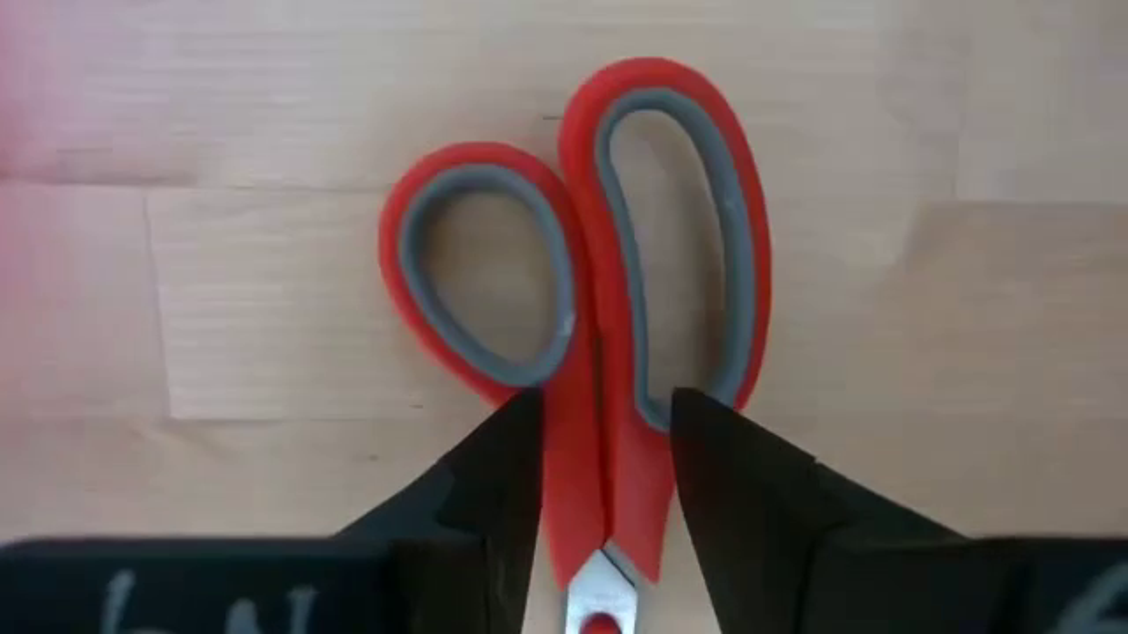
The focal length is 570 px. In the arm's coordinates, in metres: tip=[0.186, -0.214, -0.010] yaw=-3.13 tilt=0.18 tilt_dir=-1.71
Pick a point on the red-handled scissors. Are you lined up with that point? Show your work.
Red-handled scissors: pixel (600, 317)
Where the gripper would land: (614, 411)
Error right in the picture ≈ -0.004 m
Error up in the picture ≈ 0.020 m
Picture right, in the arm's axes = (cos(yaw), sin(yaw)) = (cos(-3.13), sin(-3.13)) = (-1.000, -0.012)
Picture up, in the arm's axes = (-sin(yaw), cos(yaw)) = (0.012, -1.000)
Move = error right · picture right + error up · picture up = -0.004 · (-1.000, -0.012) + 0.020 · (0.012, -1.000) = (0.004, -0.020) m
Goal = tip + move = (0.186, -0.214) + (0.004, -0.020) = (0.190, -0.234) m
Length of the move = √(0.004² + (-0.020)²) = 0.02040 m
Lined up (within 0.02 m)? 0.02040 ≥ 0.02, so no
